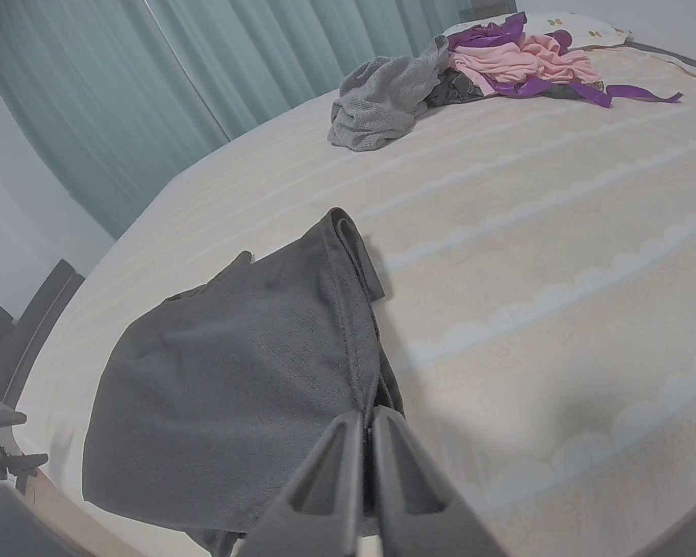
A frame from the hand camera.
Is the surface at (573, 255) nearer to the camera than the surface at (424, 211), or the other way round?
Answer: the surface at (573, 255)
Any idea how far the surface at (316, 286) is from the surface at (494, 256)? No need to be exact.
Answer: Best guess: 12 centimetres.
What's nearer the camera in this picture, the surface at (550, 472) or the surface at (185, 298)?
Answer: The surface at (550, 472) is closer.
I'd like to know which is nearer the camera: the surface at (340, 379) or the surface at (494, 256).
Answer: The surface at (340, 379), I think.
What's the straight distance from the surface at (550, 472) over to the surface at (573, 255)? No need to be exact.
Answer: Best guess: 12 centimetres.
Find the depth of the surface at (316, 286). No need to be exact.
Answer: Estimated at 17 centimetres.
